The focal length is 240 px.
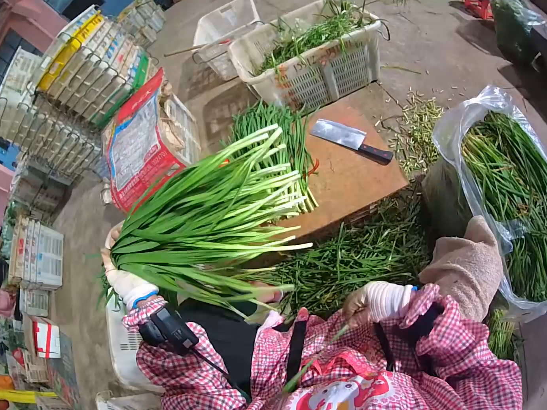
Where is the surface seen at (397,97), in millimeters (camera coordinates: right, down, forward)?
(615, -525, 997)

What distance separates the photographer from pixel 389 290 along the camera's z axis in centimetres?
35.7

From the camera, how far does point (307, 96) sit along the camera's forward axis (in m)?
1.036

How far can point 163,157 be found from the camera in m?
0.904

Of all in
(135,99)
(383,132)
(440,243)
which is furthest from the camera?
(135,99)

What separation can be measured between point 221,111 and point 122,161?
743mm

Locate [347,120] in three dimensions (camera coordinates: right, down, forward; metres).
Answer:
(0.237, -0.267, 0.721)

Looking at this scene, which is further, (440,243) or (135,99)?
(135,99)

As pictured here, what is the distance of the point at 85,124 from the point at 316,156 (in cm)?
164.0

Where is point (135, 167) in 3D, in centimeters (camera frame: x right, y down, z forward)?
(-59.2, -16.3, 92.4)

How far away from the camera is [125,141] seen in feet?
3.281

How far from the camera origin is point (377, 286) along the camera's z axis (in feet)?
1.241

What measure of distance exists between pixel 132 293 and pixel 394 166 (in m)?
0.656

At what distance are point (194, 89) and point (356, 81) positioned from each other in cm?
121.7

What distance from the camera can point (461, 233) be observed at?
50.8 cm

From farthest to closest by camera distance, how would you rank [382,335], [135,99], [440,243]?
[135,99] → [440,243] → [382,335]

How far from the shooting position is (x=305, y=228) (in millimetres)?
638

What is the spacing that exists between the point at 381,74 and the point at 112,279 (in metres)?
1.374

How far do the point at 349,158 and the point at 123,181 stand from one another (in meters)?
0.944

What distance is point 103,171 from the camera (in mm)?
1066

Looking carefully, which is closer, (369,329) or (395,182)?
(369,329)

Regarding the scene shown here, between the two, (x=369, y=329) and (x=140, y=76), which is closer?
(x=369, y=329)

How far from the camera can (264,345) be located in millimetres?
478
